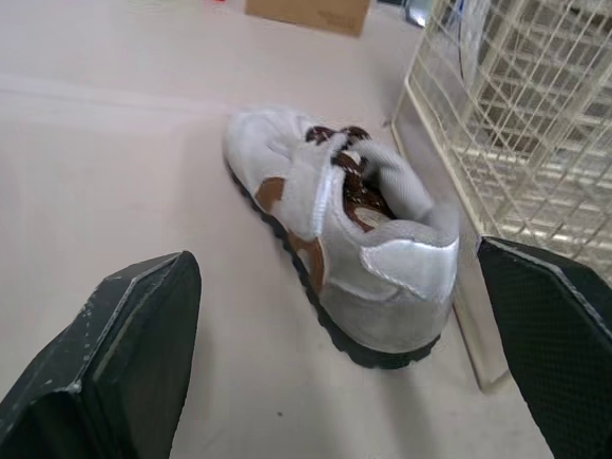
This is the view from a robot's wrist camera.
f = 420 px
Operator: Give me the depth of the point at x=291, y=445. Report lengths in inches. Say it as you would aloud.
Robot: Five inches.
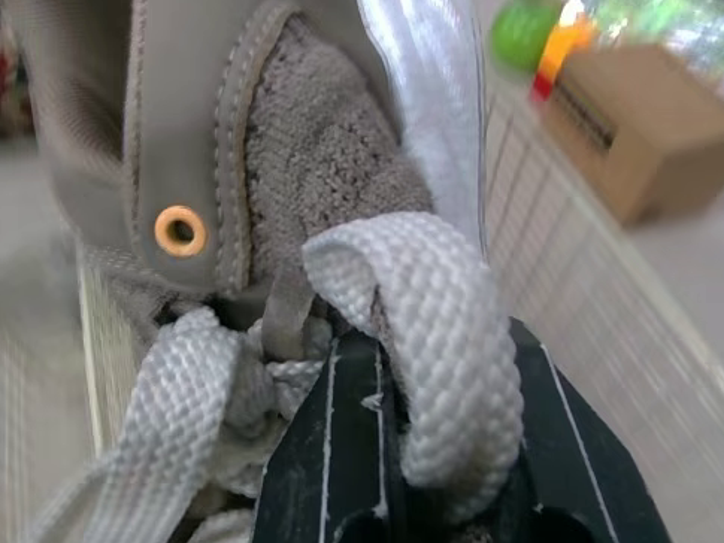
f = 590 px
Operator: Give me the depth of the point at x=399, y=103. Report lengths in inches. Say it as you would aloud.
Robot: Four inches.
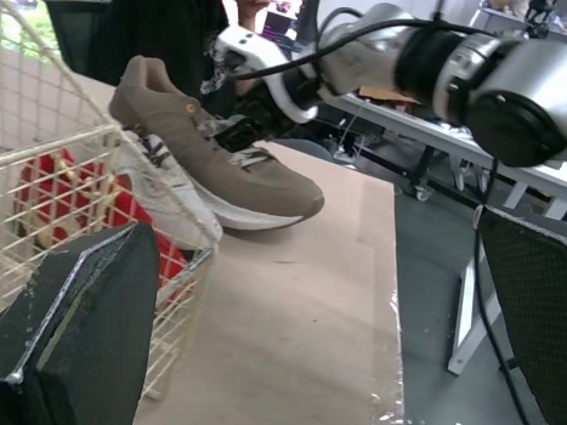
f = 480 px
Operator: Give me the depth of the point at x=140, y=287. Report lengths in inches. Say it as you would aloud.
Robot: Three inches.
